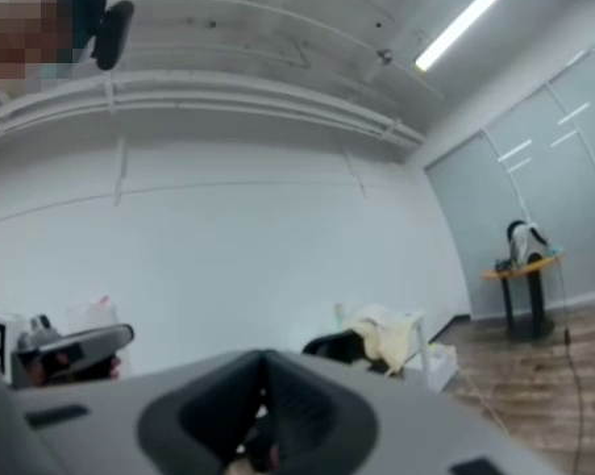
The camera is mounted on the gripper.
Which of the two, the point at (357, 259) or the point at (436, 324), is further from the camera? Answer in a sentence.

Between the point at (357, 259) and the point at (436, 324), the one lying at greater depth is the point at (436, 324).

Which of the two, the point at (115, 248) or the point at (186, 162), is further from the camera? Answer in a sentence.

Between the point at (115, 248) and the point at (186, 162), the one lying at greater depth is the point at (186, 162).

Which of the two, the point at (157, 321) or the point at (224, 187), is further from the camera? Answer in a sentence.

Between the point at (157, 321) and the point at (224, 187), the one lying at greater depth is the point at (224, 187).

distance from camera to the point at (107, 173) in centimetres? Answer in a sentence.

The point at (107, 173) has a depth from the camera of 115 cm.

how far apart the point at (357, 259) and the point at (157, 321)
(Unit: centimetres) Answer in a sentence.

The estimated distance from the point at (157, 321) to the point at (357, 259) is 183 cm.

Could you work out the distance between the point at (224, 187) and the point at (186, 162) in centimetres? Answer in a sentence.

The point at (224, 187) and the point at (186, 162) sit about 43 cm from each other.

